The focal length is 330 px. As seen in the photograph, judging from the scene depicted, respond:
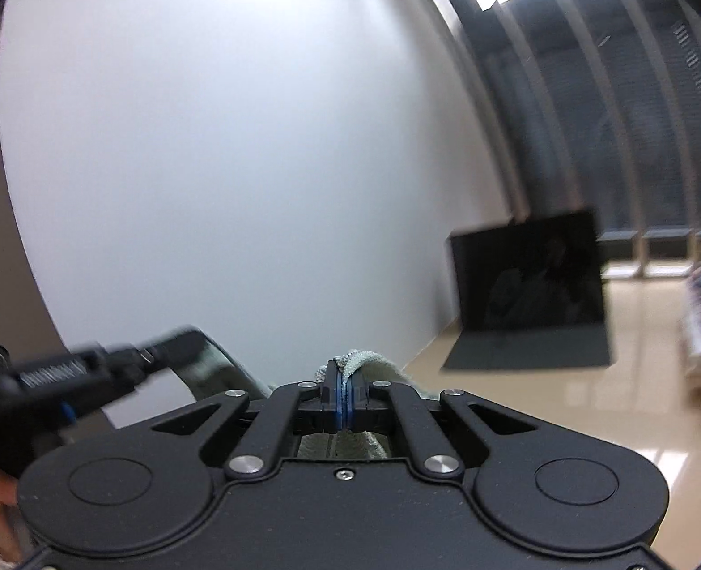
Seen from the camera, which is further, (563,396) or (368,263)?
(368,263)

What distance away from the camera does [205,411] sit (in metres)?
0.076

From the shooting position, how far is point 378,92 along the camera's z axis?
1.963 ft

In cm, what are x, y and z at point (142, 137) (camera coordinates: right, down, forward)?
(-27.0, -19.3, 34.7)

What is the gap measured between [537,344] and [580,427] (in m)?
0.191

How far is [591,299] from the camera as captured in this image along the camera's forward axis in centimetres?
47.1

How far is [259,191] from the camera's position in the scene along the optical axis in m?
0.458

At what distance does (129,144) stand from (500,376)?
60.2 cm

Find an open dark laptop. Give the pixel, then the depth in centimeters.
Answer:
[532,299], 54.2 centimeters

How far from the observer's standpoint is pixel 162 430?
65 millimetres

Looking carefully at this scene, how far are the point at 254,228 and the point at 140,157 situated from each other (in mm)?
191

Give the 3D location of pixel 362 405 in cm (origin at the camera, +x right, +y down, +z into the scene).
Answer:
(0.4, 3.5, 9.4)

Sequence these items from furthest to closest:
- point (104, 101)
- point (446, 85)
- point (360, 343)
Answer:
point (446, 85)
point (360, 343)
point (104, 101)

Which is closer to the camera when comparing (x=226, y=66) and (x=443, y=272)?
(x=226, y=66)

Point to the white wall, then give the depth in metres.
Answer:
(237, 174), 0.436 metres

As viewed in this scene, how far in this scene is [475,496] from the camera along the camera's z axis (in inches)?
1.82

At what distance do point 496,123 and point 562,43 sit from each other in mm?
264

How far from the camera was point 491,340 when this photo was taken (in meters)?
0.534

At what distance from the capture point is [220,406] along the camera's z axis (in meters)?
0.080
